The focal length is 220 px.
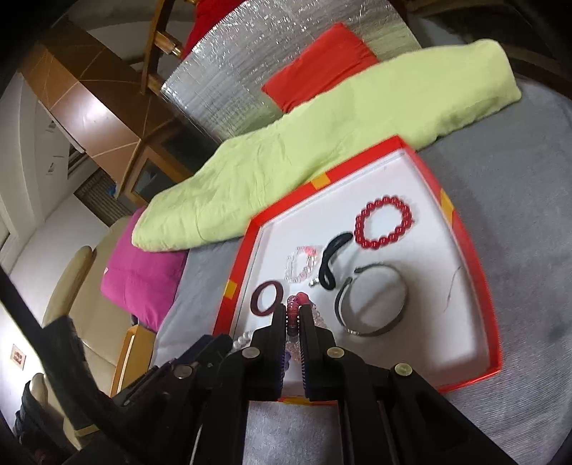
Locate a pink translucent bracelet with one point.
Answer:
[295, 309]

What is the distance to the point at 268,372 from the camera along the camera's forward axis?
0.07 meters

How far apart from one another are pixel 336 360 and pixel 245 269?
259 millimetres

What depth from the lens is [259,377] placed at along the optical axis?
0.232 feet

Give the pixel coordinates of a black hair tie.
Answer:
(326, 258)

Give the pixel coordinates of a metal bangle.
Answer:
(372, 302)

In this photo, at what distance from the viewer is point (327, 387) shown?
0.215 ft

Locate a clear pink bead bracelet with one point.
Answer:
(302, 267)

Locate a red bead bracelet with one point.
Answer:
(383, 223)

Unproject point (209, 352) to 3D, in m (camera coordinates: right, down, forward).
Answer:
(-0.066, 0.082, 0.158)

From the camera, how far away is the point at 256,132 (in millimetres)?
582

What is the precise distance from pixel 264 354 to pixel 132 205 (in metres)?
4.78

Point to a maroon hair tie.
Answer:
(266,299)

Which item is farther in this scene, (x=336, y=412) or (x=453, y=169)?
(x=453, y=169)

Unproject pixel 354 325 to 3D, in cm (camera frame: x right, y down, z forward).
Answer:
(5.0, 5.7, 15.9)

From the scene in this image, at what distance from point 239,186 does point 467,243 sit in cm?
34.5

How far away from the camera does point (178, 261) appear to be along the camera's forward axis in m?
0.54

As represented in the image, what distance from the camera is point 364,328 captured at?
0.498 feet

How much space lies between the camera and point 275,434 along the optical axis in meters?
0.14

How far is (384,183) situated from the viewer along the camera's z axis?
23.0 cm

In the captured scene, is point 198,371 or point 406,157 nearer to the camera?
point 198,371

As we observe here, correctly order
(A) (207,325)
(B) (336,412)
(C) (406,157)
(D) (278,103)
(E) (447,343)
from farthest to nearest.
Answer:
(D) (278,103) → (A) (207,325) → (C) (406,157) → (B) (336,412) → (E) (447,343)

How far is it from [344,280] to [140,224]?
535 mm
